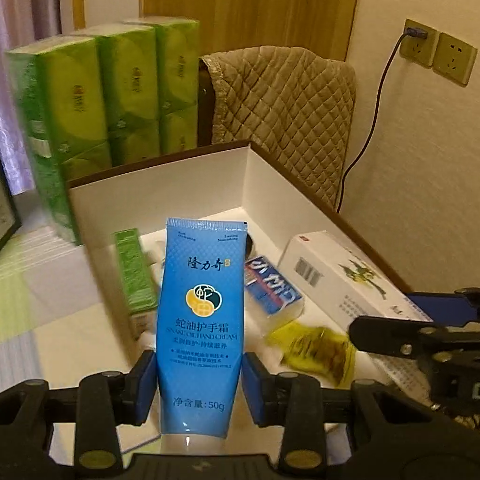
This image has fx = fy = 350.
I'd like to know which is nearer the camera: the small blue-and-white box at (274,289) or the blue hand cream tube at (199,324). The blue hand cream tube is closest.
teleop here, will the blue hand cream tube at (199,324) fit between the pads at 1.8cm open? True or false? false
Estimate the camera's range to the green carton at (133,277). It's roughly 359mm from the lens.
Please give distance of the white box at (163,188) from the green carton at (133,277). Best guess: 139mm.
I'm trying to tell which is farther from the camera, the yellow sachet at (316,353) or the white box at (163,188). The white box, it's more distant.
